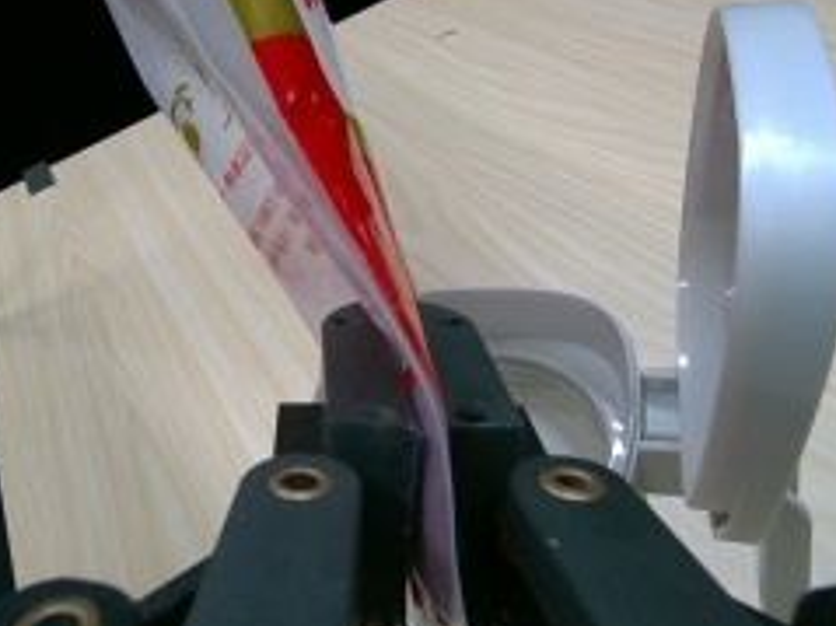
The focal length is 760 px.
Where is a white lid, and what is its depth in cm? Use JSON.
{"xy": [771, 187], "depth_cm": 9.3}
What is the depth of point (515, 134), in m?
0.435
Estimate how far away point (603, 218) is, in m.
0.361
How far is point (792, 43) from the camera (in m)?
0.105
